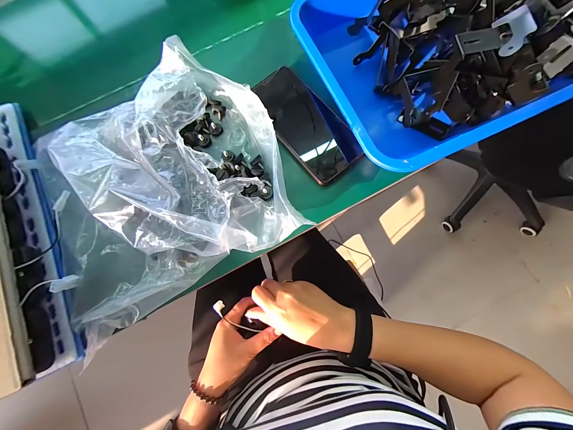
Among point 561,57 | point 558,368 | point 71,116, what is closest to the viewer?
point 561,57

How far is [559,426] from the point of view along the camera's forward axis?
0.204 metres

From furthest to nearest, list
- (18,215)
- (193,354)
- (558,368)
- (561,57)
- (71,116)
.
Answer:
(558,368) → (193,354) → (71,116) → (18,215) → (561,57)

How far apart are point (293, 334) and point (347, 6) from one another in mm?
433

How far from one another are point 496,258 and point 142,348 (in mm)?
1735

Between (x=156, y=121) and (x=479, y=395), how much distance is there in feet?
1.475

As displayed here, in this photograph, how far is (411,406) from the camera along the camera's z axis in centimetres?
22.4

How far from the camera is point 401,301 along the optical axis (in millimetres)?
999

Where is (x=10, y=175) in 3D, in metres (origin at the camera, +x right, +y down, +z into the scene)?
(-0.332, -0.048, 0.301)

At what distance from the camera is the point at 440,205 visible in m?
1.035

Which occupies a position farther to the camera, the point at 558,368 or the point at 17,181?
the point at 558,368

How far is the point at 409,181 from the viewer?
1075mm

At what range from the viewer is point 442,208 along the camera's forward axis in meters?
1.031

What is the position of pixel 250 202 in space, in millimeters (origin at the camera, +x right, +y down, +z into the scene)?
(-31, -11, 215)

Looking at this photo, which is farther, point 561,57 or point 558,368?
point 558,368

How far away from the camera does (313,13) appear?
0.331 m

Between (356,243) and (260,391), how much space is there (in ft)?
2.534

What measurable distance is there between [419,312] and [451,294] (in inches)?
5.87

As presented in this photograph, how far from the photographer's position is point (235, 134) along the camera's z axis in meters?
0.325

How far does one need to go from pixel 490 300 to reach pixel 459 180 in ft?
1.603

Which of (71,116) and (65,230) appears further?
(71,116)

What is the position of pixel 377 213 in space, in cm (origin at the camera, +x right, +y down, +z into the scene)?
(38.8, -0.8, 105.2)

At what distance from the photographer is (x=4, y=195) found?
0.274m
